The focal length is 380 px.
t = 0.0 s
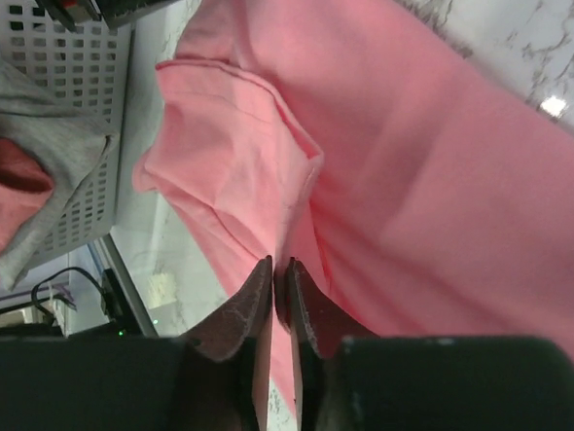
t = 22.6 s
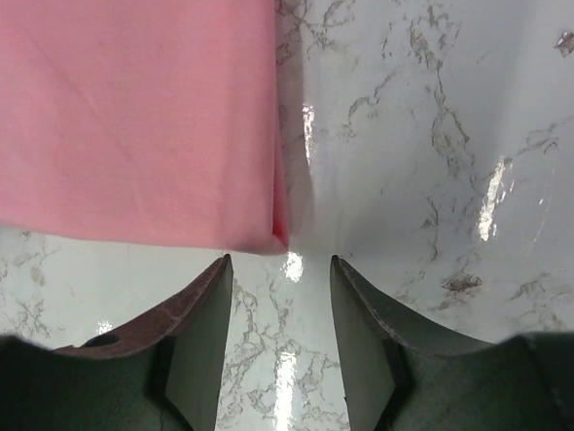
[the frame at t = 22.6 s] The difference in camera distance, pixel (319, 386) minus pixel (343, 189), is 0.030 m.
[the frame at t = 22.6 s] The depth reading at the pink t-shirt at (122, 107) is 0.161 m.
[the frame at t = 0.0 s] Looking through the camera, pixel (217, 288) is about 0.288 m away.
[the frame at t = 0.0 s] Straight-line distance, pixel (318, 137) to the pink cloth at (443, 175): 0.059 m.
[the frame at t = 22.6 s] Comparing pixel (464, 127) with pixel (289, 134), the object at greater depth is pixel (289, 134).
